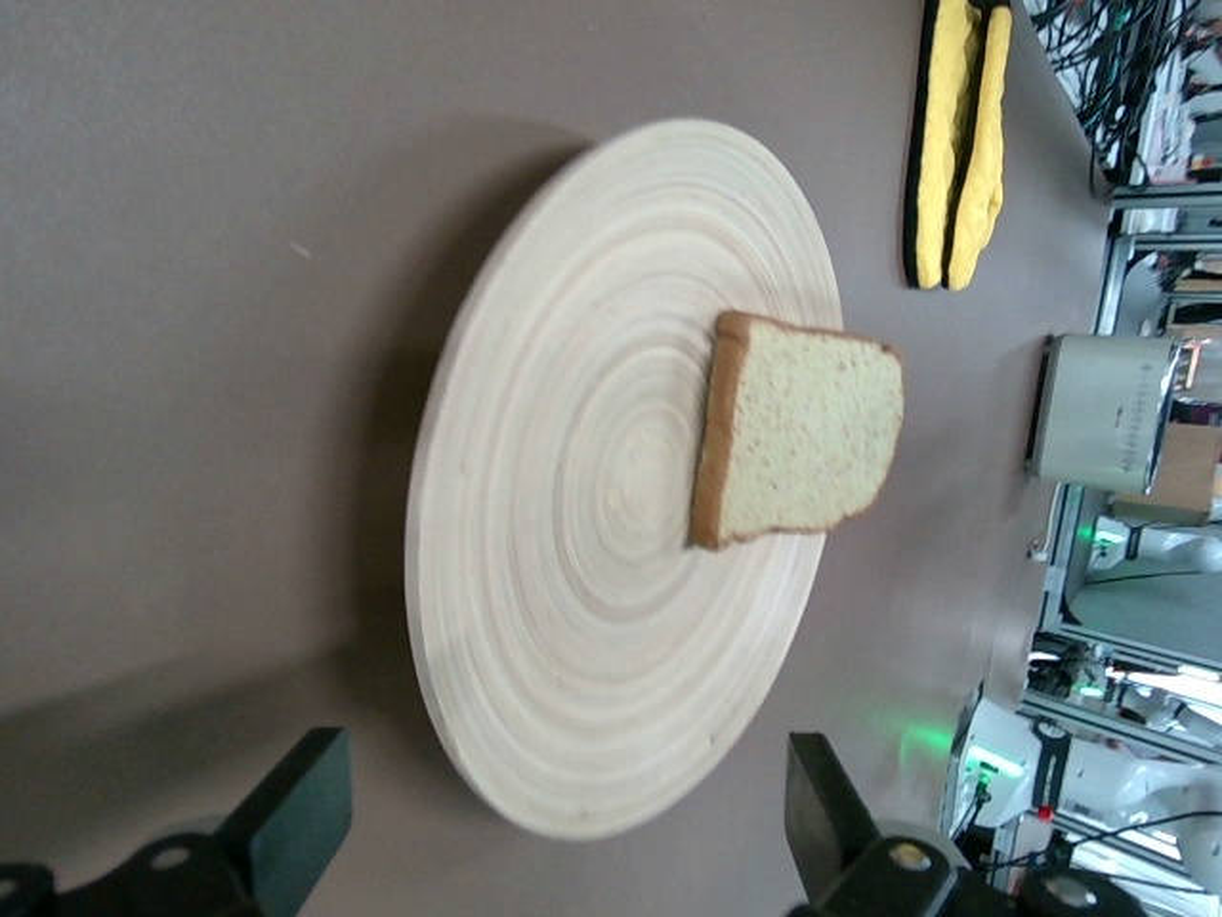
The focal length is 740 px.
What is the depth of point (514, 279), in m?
0.226
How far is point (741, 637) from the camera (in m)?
0.408
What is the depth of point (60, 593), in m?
0.171
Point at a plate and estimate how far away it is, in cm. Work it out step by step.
Position in the image: (573, 497)
Edges: (590, 839), (647, 125)
Apparent span = sqrt((647 - 590)^2 + (839 - 125)^2) = 716 px
Physical span: about 27.8 cm
Depth = focal length * physical span / apparent span = 740 * 27.8 / 716 = 28.7 cm
